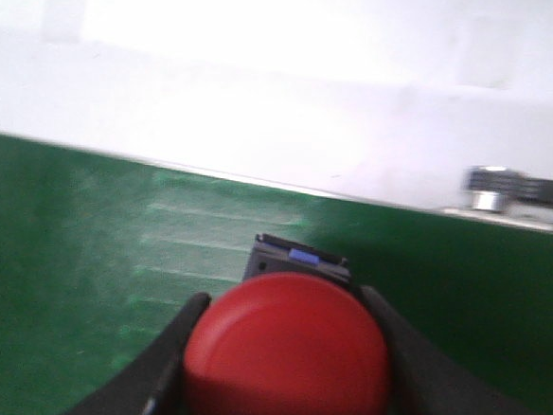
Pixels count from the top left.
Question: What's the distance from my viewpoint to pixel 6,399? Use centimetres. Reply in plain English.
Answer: Roughly 23.7 centimetres from the viewpoint.

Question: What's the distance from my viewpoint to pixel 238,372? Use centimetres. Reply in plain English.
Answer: Roughly 8.1 centimetres from the viewpoint.

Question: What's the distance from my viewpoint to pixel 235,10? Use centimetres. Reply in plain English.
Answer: Roughly 29.8 centimetres from the viewpoint.

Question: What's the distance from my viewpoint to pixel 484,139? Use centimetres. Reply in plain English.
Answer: Roughly 26.9 centimetres from the viewpoint.

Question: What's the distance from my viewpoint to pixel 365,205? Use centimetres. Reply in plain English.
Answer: Roughly 20.8 centimetres from the viewpoint.

